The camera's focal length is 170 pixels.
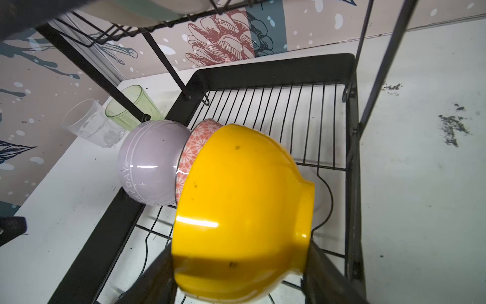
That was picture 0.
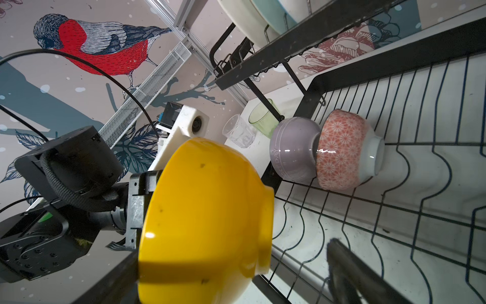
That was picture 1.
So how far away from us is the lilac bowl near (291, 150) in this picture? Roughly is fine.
27 cm or so.
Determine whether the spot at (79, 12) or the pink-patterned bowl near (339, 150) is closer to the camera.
The pink-patterned bowl near (339, 150) is in front.
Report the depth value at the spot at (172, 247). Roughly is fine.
7 cm or so.
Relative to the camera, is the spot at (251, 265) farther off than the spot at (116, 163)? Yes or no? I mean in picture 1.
no
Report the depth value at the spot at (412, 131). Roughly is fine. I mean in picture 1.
Maybe 25 cm.
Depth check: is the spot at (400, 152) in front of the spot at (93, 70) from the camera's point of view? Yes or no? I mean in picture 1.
yes
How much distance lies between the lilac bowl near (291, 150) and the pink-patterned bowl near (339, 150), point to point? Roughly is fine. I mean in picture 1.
Best guess: 7 cm.
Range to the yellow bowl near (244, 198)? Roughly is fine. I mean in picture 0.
Maybe 7 cm.
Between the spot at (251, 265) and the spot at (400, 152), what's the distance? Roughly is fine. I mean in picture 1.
~28 cm
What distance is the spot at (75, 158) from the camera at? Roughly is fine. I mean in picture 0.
I'd estimate 46 cm.
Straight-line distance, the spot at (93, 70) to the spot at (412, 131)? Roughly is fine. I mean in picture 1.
Looks like 83 cm.
